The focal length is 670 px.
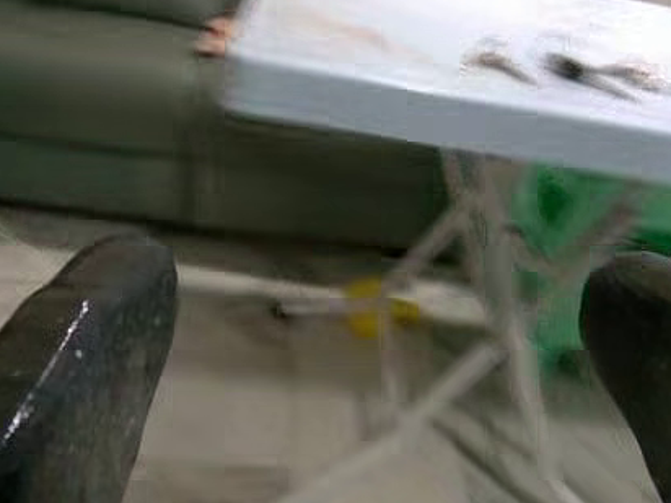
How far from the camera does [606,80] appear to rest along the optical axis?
56.4 cm

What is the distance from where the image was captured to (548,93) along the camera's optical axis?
1.647ft

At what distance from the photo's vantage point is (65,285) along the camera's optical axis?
0.08 meters

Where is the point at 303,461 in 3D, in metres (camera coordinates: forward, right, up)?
(1.033, -0.049, -0.324)

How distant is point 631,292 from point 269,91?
1.256ft

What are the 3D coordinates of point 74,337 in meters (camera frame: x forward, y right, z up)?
(0.068, -0.027, -0.009)

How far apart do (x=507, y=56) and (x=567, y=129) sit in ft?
0.43

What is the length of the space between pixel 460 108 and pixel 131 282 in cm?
40.2

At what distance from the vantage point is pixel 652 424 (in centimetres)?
8.6

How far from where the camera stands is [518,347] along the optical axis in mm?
831

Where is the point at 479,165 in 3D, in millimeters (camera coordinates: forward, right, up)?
(720, 159, 96)

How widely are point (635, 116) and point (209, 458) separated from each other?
0.78 meters

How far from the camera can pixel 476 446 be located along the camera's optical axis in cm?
112.1

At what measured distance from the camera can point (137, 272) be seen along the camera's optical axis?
0.09 m

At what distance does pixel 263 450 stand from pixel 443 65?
2.375 ft

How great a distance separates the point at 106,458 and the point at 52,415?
0.02 meters

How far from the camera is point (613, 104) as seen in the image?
1.679 ft

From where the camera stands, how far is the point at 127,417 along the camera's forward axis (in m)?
0.08

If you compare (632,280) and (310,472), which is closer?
(632,280)
